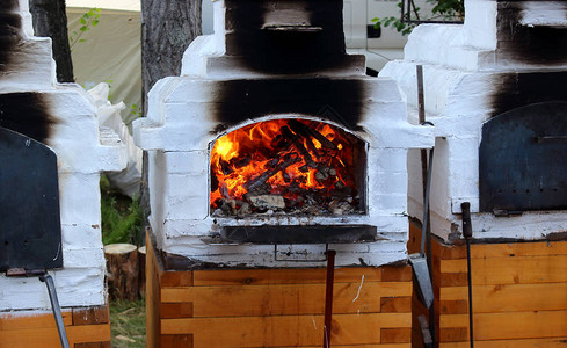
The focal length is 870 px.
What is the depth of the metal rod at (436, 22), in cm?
561.3
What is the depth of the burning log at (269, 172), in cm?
439.8
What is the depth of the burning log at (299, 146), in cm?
444.1
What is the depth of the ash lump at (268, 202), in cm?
429.3
